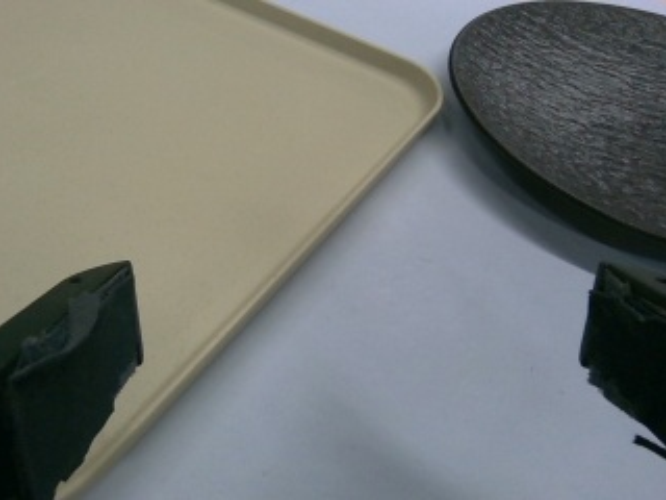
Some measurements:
### I need to know: is the spot at (319, 23) over 30 inches from the camera? (Y/N)
N.

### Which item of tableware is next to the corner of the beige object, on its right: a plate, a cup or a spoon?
Plate

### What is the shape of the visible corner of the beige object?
The visible corner is rounded.

### Determine whether the spot at (294, 440) is positioned at a distance of less than 10 inches from the camera. (Y/N)
Y.

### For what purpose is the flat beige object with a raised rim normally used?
Carrying or serving items

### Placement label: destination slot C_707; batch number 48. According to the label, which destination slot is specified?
Slot C_707

### Need the farther of the plate at (629, 115) and the spot at (596, 228) from the camera.
plate at (629, 115)

### Is the spot at (619, 244) out past 18 inches from the camera? (Y/N)
N.

